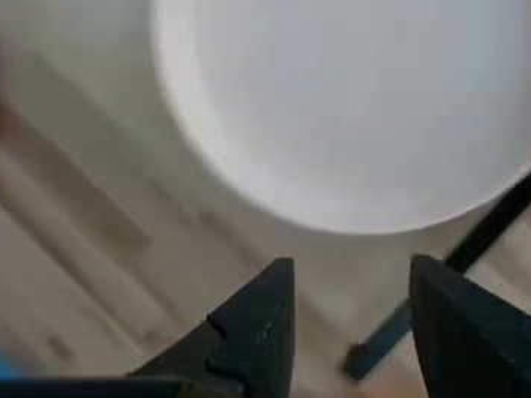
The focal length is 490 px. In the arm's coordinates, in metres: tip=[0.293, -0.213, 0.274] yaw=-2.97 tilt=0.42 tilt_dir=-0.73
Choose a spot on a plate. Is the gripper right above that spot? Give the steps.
Plate: at (381, 66)
Where the gripper would land: (393, 233)
Error right in the picture ≈ -0.010 m
Error up in the picture ≈ 0.074 m
Picture right, in the arm's axes = (cos(yaw), sin(yaw)) = (cos(-2.97), sin(-2.97)) = (-0.985, -0.171)
Picture up, in the arm's axes = (-sin(yaw), cos(yaw)) = (0.171, -0.985)
Move = error right × picture right + error up × picture up = -0.010 × (-0.985, -0.171) + 0.074 × (0.171, -0.985) = (0.023, -0.071) m
New position = tip + move = (0.293, -0.213) + (0.023, -0.071) = (0.316, -0.284) m
Length of the move = √(0.023² + (-0.071)²) = 0.075 m
Lined up (within 0.02 m)? 0.075 ≥ 0.02, so no
